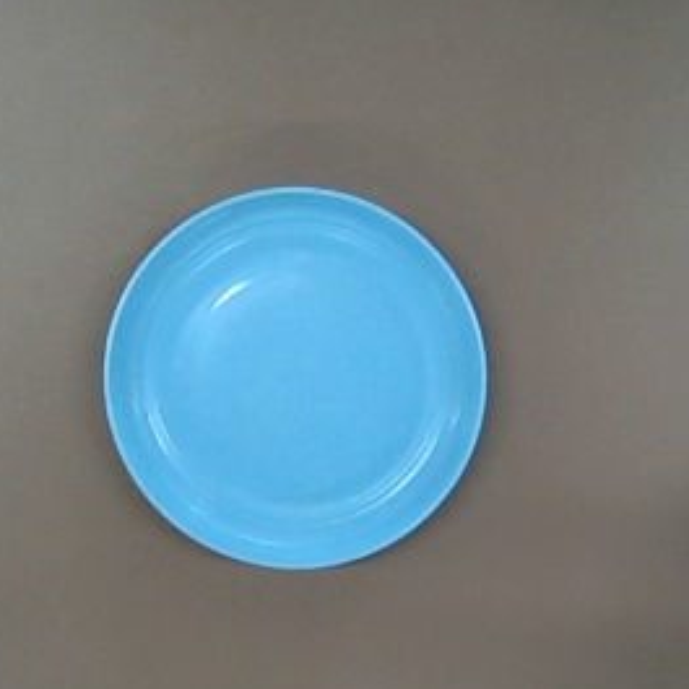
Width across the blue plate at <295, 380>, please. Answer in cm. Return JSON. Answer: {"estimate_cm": 20.1}
